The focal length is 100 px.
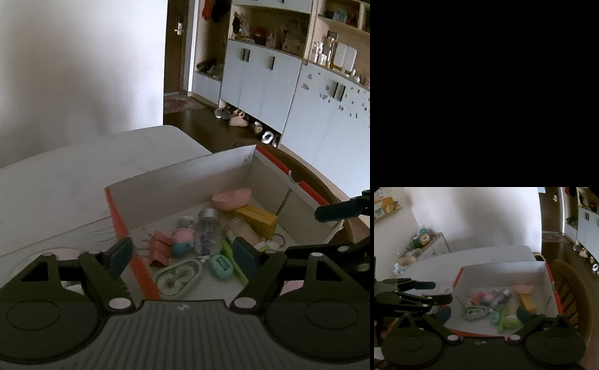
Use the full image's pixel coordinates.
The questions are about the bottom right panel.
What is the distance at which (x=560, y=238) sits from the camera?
1874 mm

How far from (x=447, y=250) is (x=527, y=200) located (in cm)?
118.9

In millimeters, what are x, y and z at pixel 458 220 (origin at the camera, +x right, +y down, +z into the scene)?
(-316, -768, 1065)

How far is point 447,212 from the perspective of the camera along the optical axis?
0.986 metres

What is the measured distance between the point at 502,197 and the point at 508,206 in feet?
0.405

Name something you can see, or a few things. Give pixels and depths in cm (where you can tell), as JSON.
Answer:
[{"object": "green lid", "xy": [511, 323], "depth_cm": 24.4}, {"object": "wooden chair", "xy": [571, 299]}]

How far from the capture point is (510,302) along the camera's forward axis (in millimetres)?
300

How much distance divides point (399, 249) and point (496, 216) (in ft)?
3.767

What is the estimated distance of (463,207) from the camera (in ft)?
3.087

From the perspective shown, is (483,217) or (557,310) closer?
(557,310)

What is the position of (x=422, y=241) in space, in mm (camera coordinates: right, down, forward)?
(-719, -500, 1001)

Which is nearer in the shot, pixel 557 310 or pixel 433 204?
pixel 557 310

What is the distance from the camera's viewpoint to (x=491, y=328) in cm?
28.0

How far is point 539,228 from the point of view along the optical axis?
0.986 meters

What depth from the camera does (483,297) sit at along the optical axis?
34.8cm

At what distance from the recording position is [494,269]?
33.3 centimetres

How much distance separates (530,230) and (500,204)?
18.33 inches
